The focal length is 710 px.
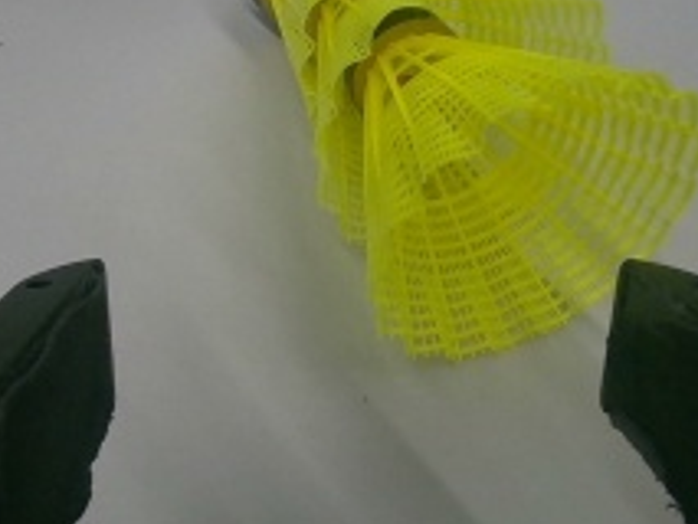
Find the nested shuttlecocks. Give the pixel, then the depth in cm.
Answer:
[460,142], 11.6 cm

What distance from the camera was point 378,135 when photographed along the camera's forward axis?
117mm

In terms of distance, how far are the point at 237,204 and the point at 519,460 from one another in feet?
0.273

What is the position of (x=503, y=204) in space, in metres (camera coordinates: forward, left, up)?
(0.154, -0.032, 0.012)

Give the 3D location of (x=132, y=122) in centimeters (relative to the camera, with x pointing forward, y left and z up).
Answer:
(18.1, 5.6, 3.6)

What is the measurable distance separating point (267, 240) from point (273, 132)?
0.116ft

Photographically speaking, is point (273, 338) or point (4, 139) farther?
point (4, 139)

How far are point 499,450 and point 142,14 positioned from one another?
0.521ft

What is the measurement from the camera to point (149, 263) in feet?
0.509

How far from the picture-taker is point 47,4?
0.682ft

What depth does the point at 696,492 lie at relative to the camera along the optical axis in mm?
82

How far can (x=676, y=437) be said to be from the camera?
0.279 ft

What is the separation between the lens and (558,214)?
156 millimetres

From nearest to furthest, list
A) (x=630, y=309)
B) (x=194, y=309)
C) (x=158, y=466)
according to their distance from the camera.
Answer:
1. (x=630, y=309)
2. (x=158, y=466)
3. (x=194, y=309)

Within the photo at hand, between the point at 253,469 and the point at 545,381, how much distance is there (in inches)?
2.39

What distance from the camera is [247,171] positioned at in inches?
6.84

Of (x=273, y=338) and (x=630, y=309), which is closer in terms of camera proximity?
(x=630, y=309)

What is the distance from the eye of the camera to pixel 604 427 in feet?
0.464
